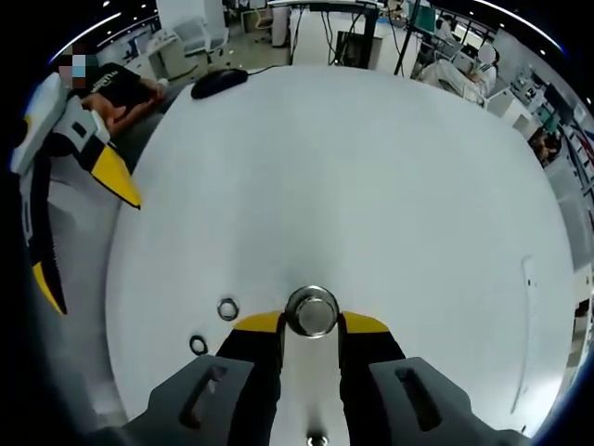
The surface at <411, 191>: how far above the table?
0.0 in

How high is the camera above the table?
6.1 in

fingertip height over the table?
0.6 in

